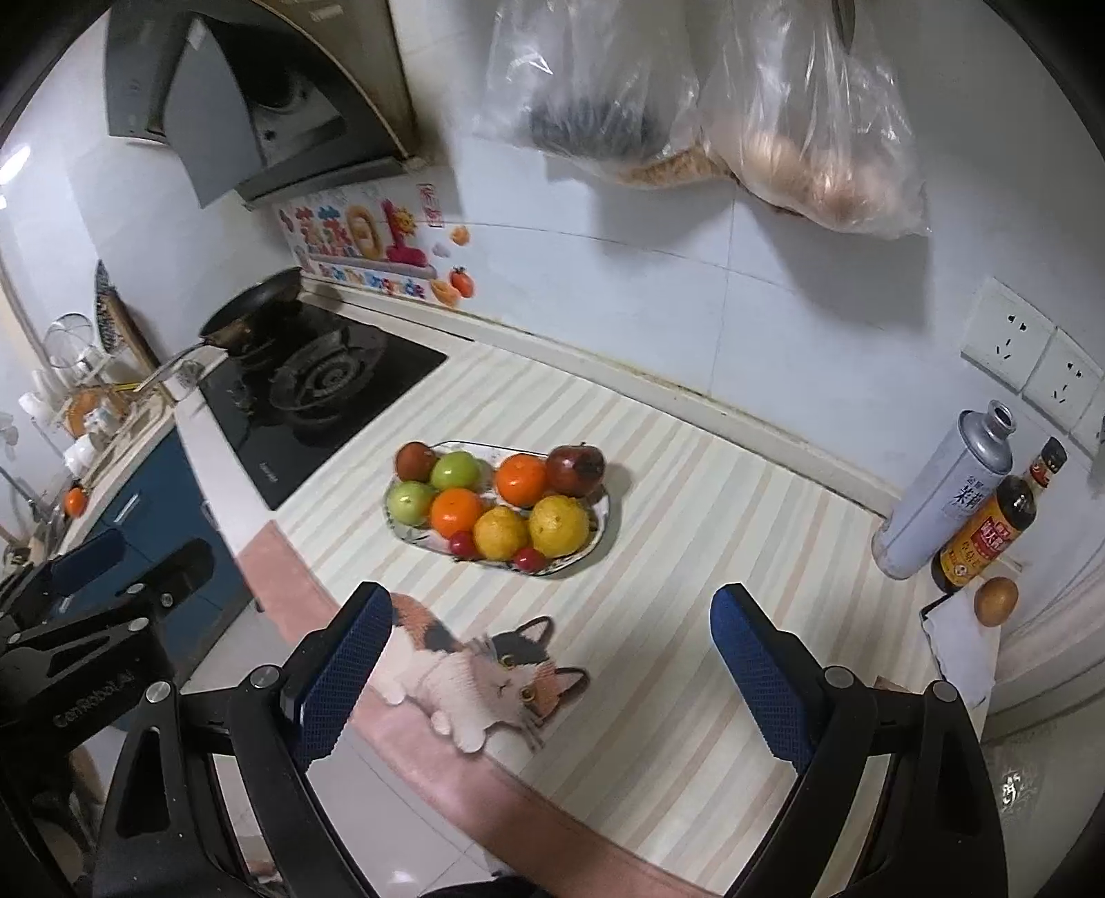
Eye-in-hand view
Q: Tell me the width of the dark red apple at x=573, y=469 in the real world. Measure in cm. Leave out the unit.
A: 6.2
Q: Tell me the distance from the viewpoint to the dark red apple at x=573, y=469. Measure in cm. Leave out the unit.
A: 44.3
